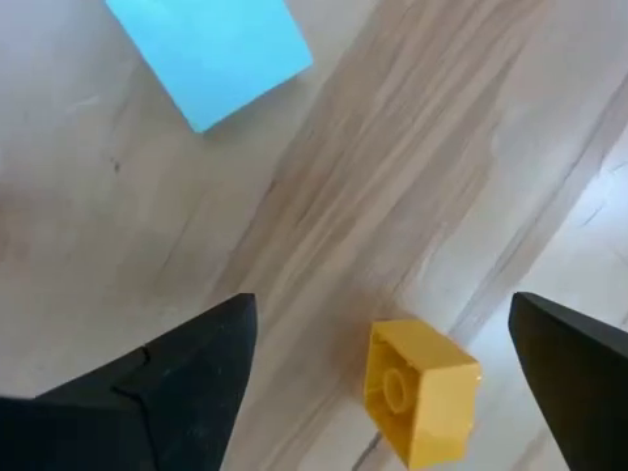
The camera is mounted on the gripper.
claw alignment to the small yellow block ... right: 0.9 cm; down: 2.4 cm
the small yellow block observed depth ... 11.6 cm
